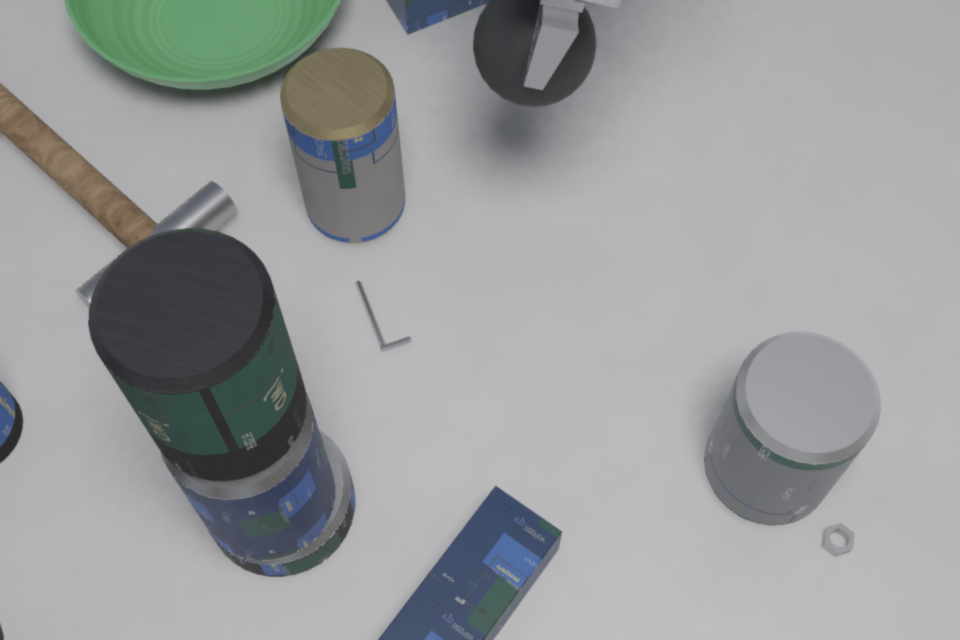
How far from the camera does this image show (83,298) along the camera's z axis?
0.75 m

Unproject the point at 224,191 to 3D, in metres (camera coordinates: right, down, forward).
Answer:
(-0.164, -0.082, 0.777)

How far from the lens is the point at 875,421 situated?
0.62 metres

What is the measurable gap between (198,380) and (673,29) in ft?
1.73

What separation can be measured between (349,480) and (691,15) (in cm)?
43.1

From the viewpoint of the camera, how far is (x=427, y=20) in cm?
86.4

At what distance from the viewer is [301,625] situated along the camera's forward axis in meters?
0.68

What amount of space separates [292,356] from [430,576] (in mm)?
181

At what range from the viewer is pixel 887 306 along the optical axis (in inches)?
30.23

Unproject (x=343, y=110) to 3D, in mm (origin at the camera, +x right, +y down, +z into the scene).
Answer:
(-77, -119, 687)

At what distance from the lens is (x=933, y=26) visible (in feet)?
2.86

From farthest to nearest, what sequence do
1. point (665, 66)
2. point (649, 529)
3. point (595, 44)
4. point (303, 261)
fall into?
1. point (665, 66)
2. point (303, 261)
3. point (649, 529)
4. point (595, 44)

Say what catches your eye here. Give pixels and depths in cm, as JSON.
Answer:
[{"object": "hex key", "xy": [375, 323], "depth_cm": 75.8}, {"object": "can", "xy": [790, 427], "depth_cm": 61.2}]

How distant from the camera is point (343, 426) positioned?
0.73 meters

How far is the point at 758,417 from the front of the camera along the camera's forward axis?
24.19 inches

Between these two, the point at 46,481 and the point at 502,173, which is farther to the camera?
the point at 502,173

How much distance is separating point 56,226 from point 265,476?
32.2 centimetres

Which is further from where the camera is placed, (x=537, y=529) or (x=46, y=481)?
(x=46, y=481)
